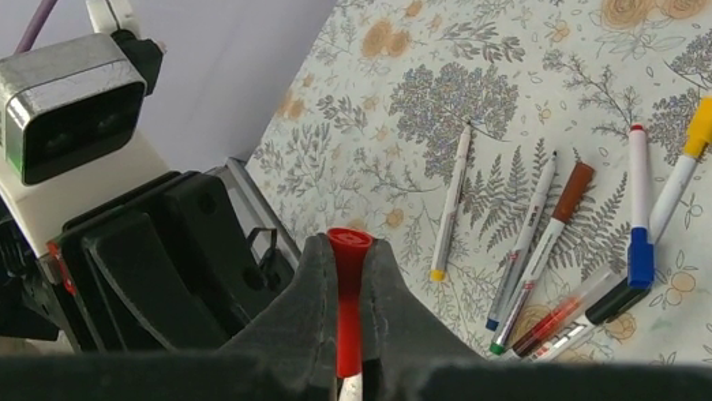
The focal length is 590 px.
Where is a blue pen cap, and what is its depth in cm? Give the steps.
Position in the image: (643, 266)
Edge pixels: (641, 228), (641, 288)
Apparent span = 288 - 228 = 60 px
Physical span ≈ 3.5 cm
Distance = focal length × physical span / apparent span = 590 × 3.5 / 60 = 34.4 cm
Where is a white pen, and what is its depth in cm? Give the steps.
Position in the image: (518, 257)
Edge pixels: (490, 329), (556, 159)
Apparent span = √((556 - 490)² + (329 - 159)²) = 182 px
Physical span ≈ 12.6 cm
Distance = focal length × physical span / apparent span = 590 × 12.6 / 182 = 40.8 cm
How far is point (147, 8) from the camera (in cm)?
67.6
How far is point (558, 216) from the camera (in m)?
0.39
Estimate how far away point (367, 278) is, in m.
0.11
